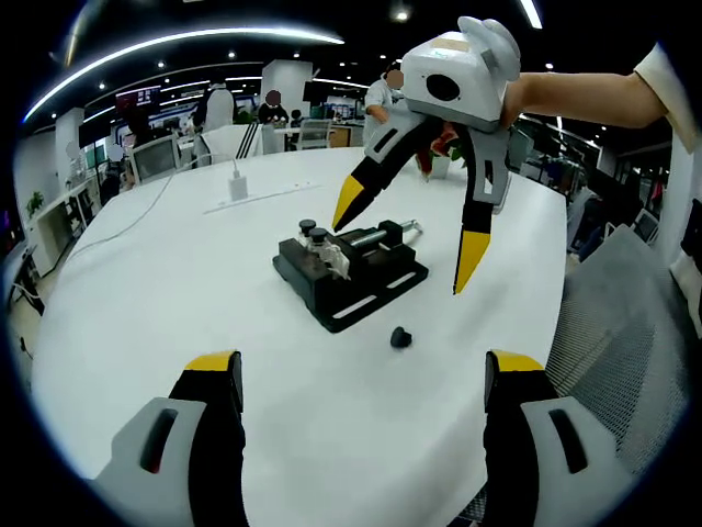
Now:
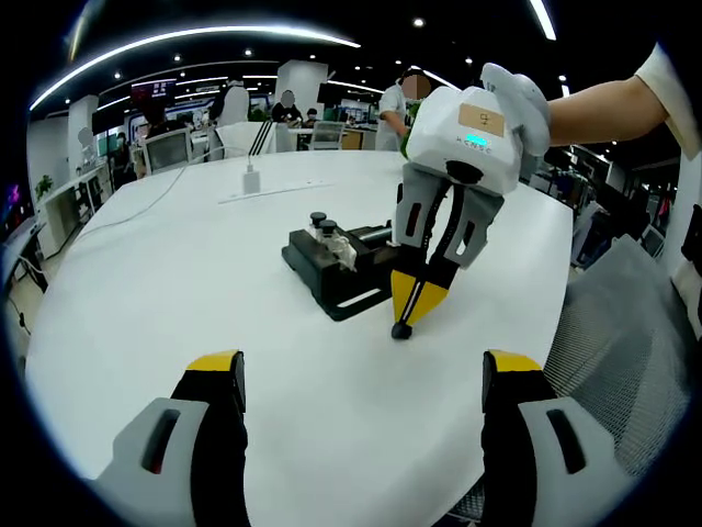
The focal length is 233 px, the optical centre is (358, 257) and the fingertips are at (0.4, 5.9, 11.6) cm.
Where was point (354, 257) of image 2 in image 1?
[347, 265]
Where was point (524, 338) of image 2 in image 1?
[524, 336]
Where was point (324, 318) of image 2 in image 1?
[319, 330]
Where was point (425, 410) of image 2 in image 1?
[426, 417]
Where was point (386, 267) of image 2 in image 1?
[382, 270]
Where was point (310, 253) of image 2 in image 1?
[302, 264]
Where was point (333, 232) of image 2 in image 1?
[324, 240]
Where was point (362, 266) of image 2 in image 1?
[356, 271]
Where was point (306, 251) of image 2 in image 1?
[297, 263]
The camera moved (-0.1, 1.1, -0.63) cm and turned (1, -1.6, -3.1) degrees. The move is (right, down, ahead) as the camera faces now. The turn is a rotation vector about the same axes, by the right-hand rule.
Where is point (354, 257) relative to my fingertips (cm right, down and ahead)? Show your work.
Same point in image 1: (347, 265)
Lens distortion: small
Without the rotation = (347, 265) rotated by (-1, 1.6, 3.1) degrees = (353, 269)
Parallax in y = 269 − 257 = 12 px
Pixels from centre = 269 − 257 = 12 px
Depth = (focal length × move down − pixels from centre × move ahead) ÷ parallax = (233 × 1.1 − 12 × (-0.63)) ÷ 12 = (256.3 − (-7.56)) ÷ 12 = 263.86 ÷ 12 = 22.0 cm
Right of the camera = (x − centre x) × depth ÷ focal length = (354 − 358) × 22.0 ÷ 233 = -0.4 cm
Down from the camera = (y − centre y) × depth ÷ focal length = (257 − 257) × 22.0 ÷ 233 = 0.0 cm
Offset = (right, down, depth) − fingertips = (-0.4, 0.0, 22.0) − (0.4, 5.9, 11.6) = (-0.8, -5.9, 10.4) cm
Between the fingers? no
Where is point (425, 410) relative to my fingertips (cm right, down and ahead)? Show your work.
Same point in image 1: (426, 417)
Lens distortion: too large to triangulate
Depth ≈ 13.7 cm
Right of the camera ≈ 4.8 cm
Down from the camera ≈ 11.0 cm
Offset = (right, down, depth) − fingertips = (4.8, 11.0, 13.7) − (0.4, 5.9, 11.6) = (4.4, 5.1, 2.1) cm
Between the fingers? no
